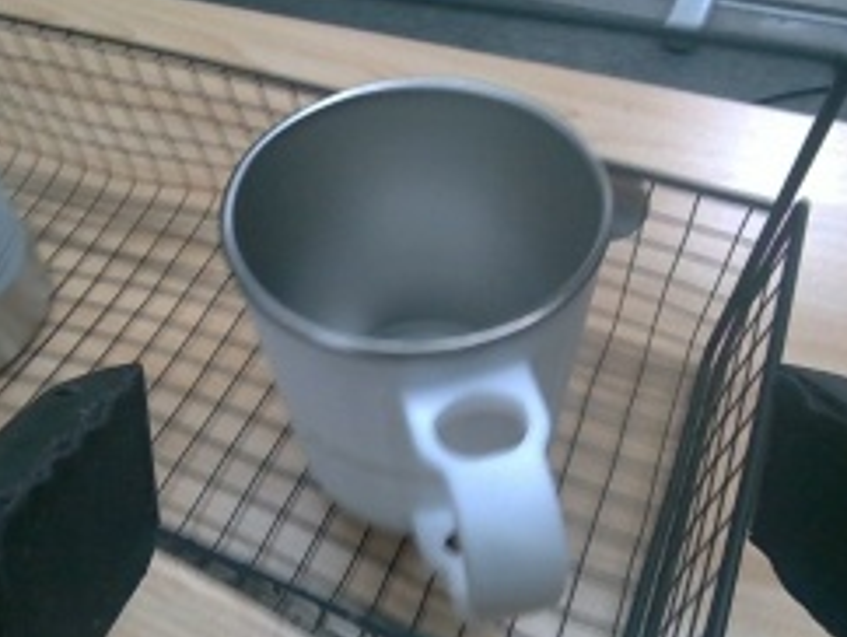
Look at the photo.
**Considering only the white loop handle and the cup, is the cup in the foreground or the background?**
the background

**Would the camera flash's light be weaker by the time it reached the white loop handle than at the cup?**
no

